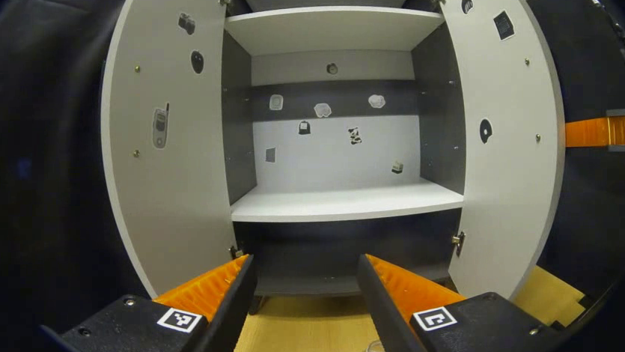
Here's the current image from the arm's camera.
(1) Does pixel (234, 235) lie farther from the camera than pixel (315, 177)? (yes/no)
Solution: No
(2) Does pixel (387, 227) lie farther from the camera than pixel (229, 190)? (yes/no)
Solution: Yes
(3) Does pixel (249, 134) lie farther from the camera than pixel (206, 96)? (yes/no)
Solution: Yes
(4) How far does pixel (234, 235) sit from pixel (309, 254) (millimeters)?
Solution: 241
(5) Camera distance of pixel (309, 254) (millimeters)?
Solution: 605
(6) Between pixel (315, 177) and pixel (387, 227), what's the distance (millimeters)?
Solution: 275
